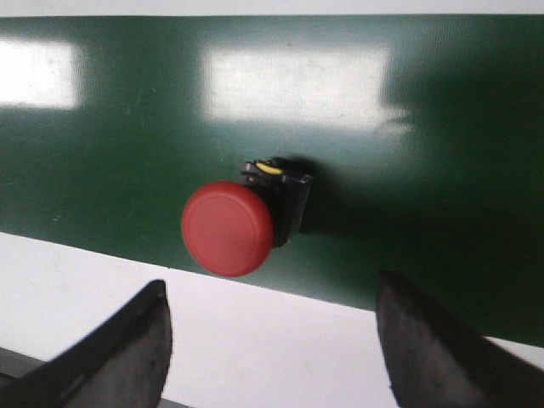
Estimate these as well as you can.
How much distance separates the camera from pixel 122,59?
9.7 in
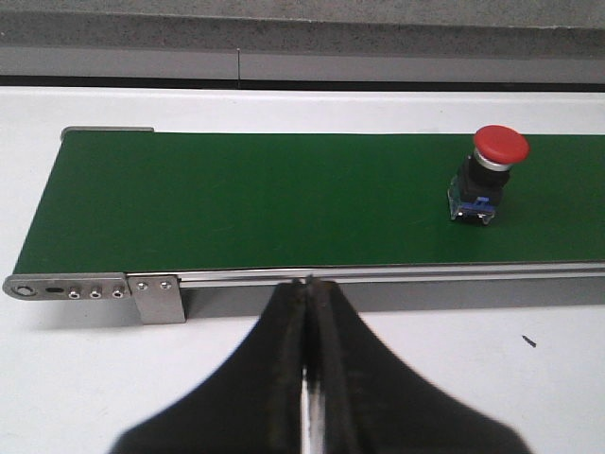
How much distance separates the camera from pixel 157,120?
21.0 in
